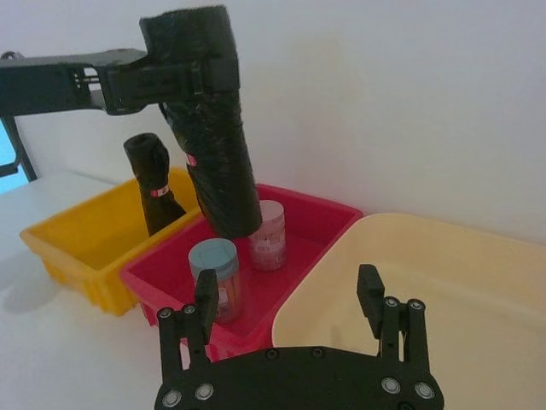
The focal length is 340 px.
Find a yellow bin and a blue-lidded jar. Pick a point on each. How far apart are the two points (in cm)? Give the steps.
Yellow bin: pixel (84, 243), depth ~ 49.2 cm
Blue-lidded jar: pixel (215, 254), depth ~ 34.1 cm
Offset in the image plane ~ 22.1 cm
Depth offset = 49.2 - 34.1 = 15.1 cm
Total distance = sqrt(offset in the image plane**2 + depth offset**2) = sqrt(22.1**2 + 15.1**2) = 26.8 cm
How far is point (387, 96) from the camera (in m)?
0.366
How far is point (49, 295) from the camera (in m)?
0.420
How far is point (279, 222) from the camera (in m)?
0.403
